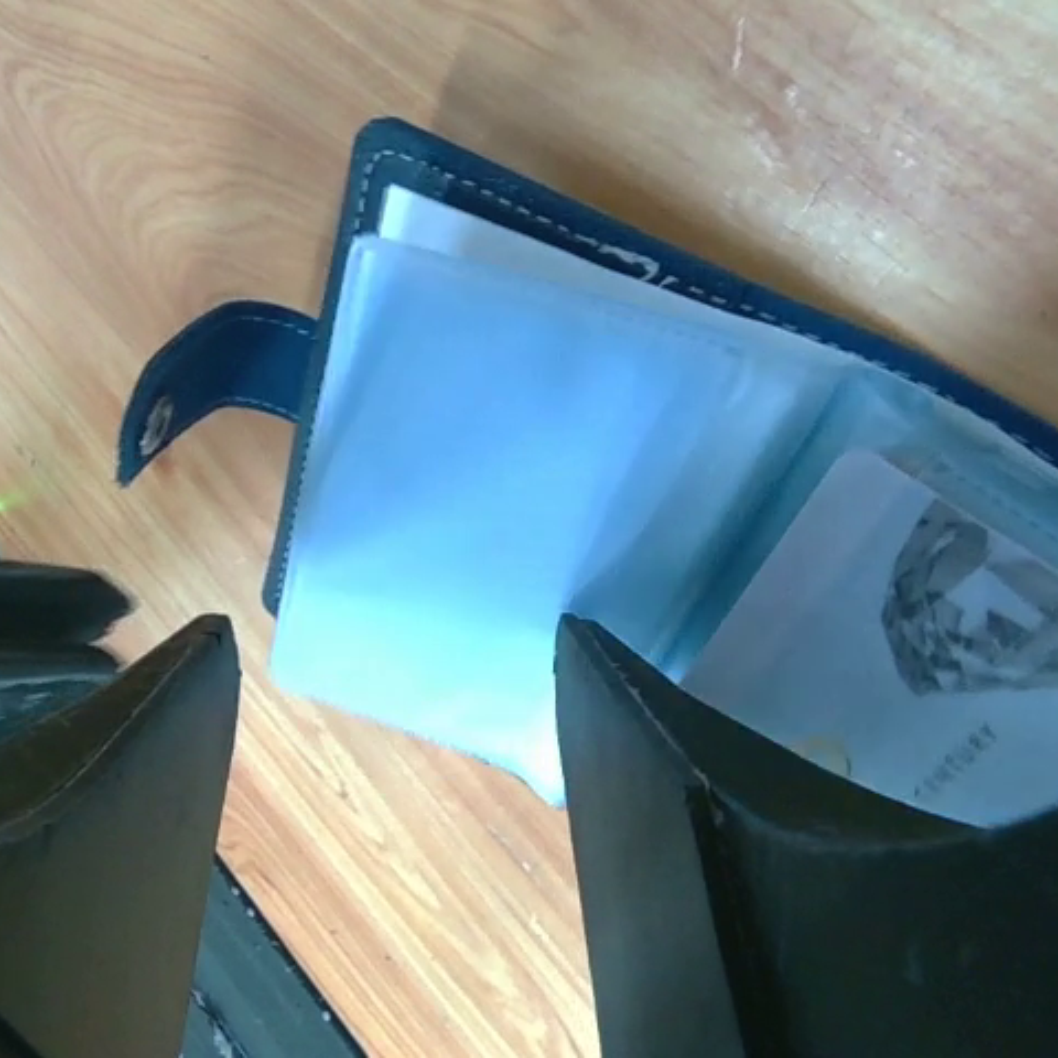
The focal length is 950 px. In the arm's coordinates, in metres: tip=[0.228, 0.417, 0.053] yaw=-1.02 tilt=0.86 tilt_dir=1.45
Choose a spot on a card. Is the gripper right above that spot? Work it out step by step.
Card: at (913, 651)
Going straight down, the gripper lands at: (388, 621)
Gap right in the image: about 0.072 m
Gap up in the image: about 0.014 m, ignoring height (the point only appears below the landing spot because of the viewpoint)
Image right, in the arm's axes = (cos(yaw), sin(yaw)) = (cos(-1.02), sin(-1.02)) = (0.523, -0.852)
Image up, in the arm's axes = (-sin(yaw), cos(yaw)) = (0.852, 0.523)
Move = gap right * image right + gap up * image up = 0.072 * (0.523, -0.852) + 0.014 * (0.852, 0.523) = (0.050, -0.054) m
New position = tip + move = (0.228, 0.417) + (0.050, -0.054) = (0.278, 0.363) m
Length of the move = sqrt(0.050^2 + (-0.054)^2) = 0.074 m
Lined up (within 0.02 m)? 0.074 >= 0.02, so no
